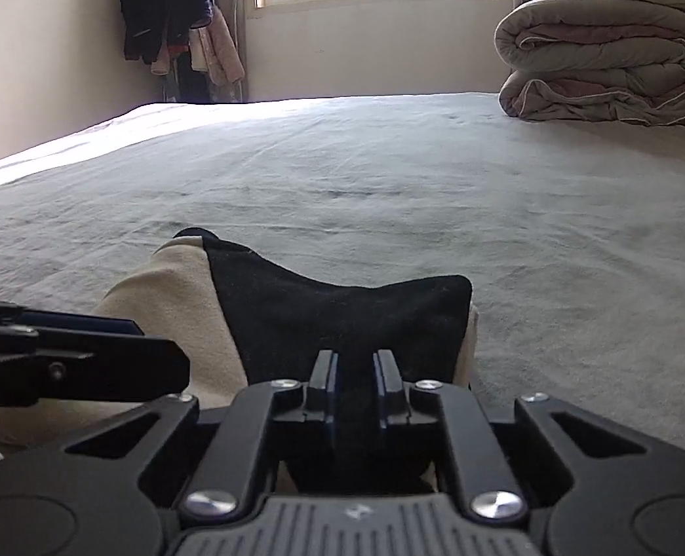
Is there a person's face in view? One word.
No
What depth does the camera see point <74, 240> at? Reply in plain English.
The distance between the camera and point <74, 240> comes out to 19.3 inches.
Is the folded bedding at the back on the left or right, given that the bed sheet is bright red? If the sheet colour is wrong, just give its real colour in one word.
Grey
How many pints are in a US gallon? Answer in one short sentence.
There are eight pints in a US gallon.
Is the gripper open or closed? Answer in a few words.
Slightly open.
